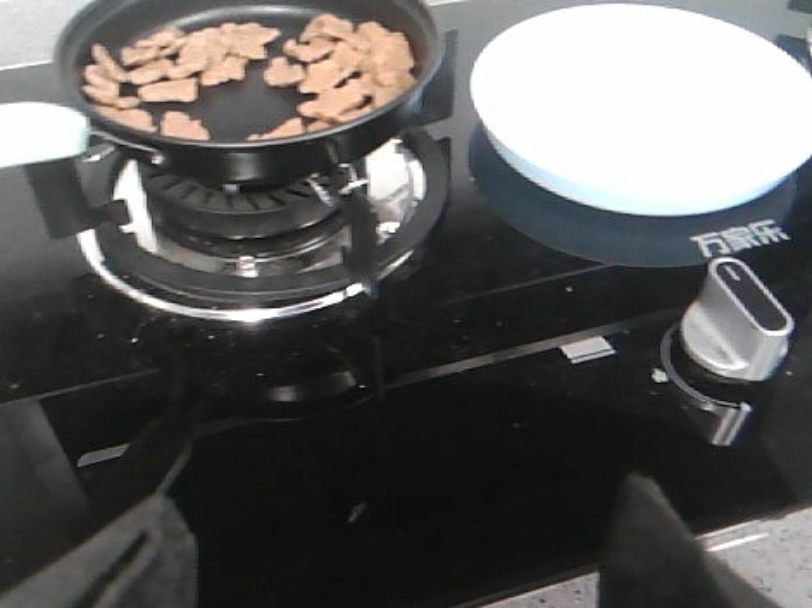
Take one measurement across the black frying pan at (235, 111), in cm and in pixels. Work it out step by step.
True size: about 14.3 cm
Edge pixels: (66, 91), (421, 91)
Size in the image = 421 - 66 = 355 px
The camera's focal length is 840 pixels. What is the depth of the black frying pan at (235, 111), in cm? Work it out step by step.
Distance from the camera = focal length * true size / size in the image = 840 * 14.3 / 355 = 33.8 cm
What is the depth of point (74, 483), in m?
0.321
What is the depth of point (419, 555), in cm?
30.1
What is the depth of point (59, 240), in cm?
41.2
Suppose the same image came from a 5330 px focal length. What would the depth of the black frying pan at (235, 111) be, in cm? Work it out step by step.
Distance from the camera = focal length * true size / size in the image = 5330 * 14.3 / 355 = 214.7 cm
